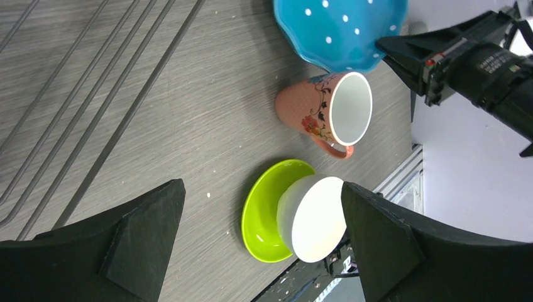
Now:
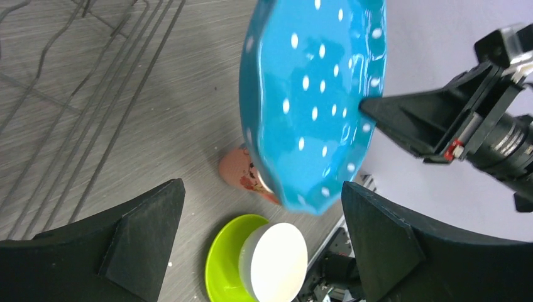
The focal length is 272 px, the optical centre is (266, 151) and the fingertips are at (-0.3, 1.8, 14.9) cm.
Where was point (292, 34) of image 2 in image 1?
out of view
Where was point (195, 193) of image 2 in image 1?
[246, 124]
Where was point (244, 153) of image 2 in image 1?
[316, 88]
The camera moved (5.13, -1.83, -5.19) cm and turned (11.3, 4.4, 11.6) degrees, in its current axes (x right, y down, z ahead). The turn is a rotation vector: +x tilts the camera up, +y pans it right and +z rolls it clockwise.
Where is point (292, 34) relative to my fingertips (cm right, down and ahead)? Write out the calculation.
Same point in image 1: out of view, so can't triangulate
Estimated depth ≈ 16.5 cm
Right of the camera = (x - centre x) · depth / focal length = (292 - 266) · 16.5 / 272 = 1.6 cm
Down from the camera = (y - centre y) · depth / focal length = (34 - 151) · 16.5 / 272 = -7.1 cm
Offset = (right, down, depth) - fingertips = (1.6, -7.1, 16.5) - (-0.3, 1.8, 14.9) = (1.9, -8.9, 1.6) cm
Between the fingers? no
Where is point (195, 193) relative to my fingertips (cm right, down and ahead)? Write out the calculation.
Same point in image 1: (246, 124)
Lens distortion: small
Corrected for the turn = (246, 124) rotated by (-11.3, -4.4, -11.6) degrees = (225, 184)
Parallax in x = 225 - 195 = 30 px
Pixels from centre = 225 - 266 = -41 px
Depth = (focal length · move right - pixels from centre · move ahead) / parallax = (272 · 5.13 - (-41) · (-5.19)) / 30 = (1395.36 - 212.79) / 30 = 1182.57 / 30 = 39.4 cm
Right of the camera = (x - centre x) · depth / focal length = (195 - 266) · 39.4 / 272 = -10.3 cm
Down from the camera = (y - centre y) · depth / focal length = (193 - 151) · 39.4 / 272 = 6.1 cm
Offset = (right, down, depth) - fingertips = (-10.3, 6.1, 39.4) - (-0.3, 1.8, 14.9) = (-10.0, 4.3, 24.5) cm
Between the fingers? no
